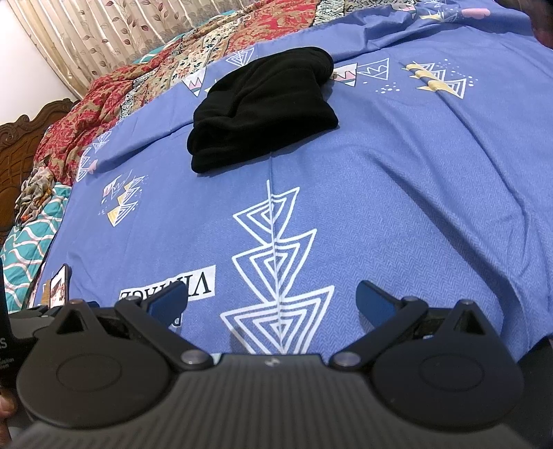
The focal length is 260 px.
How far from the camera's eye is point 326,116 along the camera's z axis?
0.289 meters

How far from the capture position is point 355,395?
4.2cm

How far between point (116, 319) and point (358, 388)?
77mm

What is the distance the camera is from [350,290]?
17.9 centimetres

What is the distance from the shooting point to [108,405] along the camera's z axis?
0.106ft

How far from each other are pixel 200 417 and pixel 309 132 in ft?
1.031

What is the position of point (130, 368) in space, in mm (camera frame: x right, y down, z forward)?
(-32, 32, 45)

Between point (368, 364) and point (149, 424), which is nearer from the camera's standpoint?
point (149, 424)

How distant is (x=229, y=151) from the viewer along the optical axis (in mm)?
321

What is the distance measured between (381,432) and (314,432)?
1.2cm

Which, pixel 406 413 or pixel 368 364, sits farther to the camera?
pixel 368 364

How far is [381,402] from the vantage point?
3.9 centimetres

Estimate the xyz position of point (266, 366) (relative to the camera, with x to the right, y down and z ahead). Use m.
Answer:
(-0.001, 0.033, 0.053)

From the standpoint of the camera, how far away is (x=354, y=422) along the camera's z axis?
0.114 ft

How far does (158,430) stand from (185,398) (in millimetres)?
10

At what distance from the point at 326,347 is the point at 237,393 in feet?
0.442

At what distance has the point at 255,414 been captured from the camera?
3.8 cm

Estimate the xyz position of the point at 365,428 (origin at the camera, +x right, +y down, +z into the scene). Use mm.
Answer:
(16, 36, 33)

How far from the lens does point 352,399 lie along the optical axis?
0.041m
